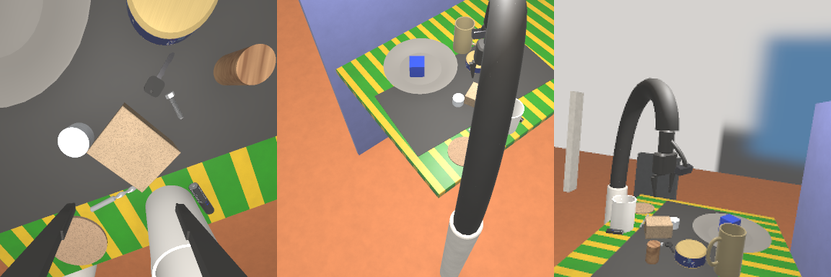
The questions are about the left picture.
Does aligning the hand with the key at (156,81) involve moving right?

Yes

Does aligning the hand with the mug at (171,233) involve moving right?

Yes

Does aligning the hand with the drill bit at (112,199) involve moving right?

No

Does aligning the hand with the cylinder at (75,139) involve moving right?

No

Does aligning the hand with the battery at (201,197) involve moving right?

Yes

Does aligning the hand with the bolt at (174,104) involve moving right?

Yes

